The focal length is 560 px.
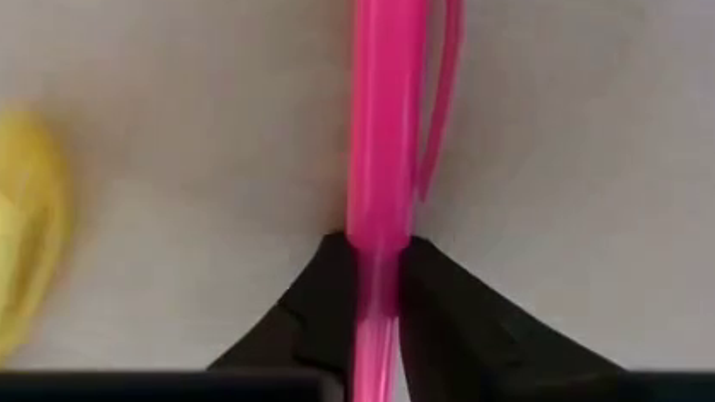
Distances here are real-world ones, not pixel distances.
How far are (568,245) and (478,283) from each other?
3.8 cm

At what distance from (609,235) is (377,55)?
58mm

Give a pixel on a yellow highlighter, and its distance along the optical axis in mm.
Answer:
[0, 254], 99 mm

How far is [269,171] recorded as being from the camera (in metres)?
0.101

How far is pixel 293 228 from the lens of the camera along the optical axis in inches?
4.18

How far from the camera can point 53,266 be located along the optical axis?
0.346ft

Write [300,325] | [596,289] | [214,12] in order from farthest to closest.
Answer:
[596,289] → [214,12] → [300,325]

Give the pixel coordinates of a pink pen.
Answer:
(394,76)

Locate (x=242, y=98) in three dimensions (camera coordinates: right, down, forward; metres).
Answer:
(-0.020, -0.018, 0.095)

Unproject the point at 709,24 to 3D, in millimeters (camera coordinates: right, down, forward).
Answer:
(59, -30, 95)

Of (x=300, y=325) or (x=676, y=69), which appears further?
(x=676, y=69)

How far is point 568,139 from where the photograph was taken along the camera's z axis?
0.102m

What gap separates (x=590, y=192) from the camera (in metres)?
0.106

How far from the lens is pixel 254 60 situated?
93mm

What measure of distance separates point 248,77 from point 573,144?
0.060 meters

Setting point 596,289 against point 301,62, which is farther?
point 596,289

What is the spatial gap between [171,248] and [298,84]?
41 millimetres

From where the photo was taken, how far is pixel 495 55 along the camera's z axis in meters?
0.095

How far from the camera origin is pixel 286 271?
11.0 centimetres
